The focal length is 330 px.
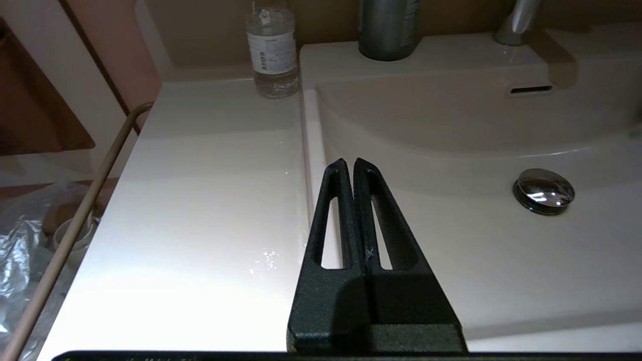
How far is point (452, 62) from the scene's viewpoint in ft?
1.399

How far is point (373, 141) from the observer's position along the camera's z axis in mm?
446

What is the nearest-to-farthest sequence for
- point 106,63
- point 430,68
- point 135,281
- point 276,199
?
point 135,281 < point 276,199 < point 430,68 < point 106,63

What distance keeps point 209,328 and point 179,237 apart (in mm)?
98

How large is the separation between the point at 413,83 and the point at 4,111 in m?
0.610

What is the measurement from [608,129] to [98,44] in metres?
0.747

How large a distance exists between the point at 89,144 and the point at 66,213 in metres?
0.133

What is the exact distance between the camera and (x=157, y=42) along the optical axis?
45.8 centimetres

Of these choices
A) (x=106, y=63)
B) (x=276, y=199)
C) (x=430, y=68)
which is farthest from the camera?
(x=106, y=63)

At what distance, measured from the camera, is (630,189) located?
0.415 m

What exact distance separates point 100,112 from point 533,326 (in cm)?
67.4

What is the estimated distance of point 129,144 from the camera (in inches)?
17.07

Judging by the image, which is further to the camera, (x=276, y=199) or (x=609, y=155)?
(x=609, y=155)

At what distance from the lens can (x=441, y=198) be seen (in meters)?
0.419

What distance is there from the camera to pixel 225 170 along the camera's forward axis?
0.375 meters

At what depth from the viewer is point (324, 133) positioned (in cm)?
34.7

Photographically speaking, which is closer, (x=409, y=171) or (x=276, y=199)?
(x=276, y=199)

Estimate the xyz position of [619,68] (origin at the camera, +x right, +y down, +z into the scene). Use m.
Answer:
(0.392, -0.154, 0.420)

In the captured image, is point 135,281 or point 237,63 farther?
point 237,63

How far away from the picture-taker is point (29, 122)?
50.7 cm

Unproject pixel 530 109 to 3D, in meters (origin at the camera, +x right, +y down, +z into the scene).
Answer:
(0.290, -0.106, 0.442)

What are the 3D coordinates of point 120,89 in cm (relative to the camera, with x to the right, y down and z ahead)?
(-33.2, -15.7, 52.7)

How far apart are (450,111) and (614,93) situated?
8.89 inches
